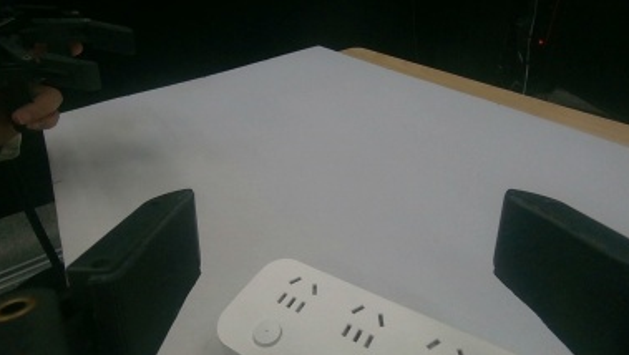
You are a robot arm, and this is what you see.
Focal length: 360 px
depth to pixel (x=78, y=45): 35 centimeters
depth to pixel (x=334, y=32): 132 centimeters
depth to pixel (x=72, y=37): 34 centimeters
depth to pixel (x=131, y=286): 6 centimeters
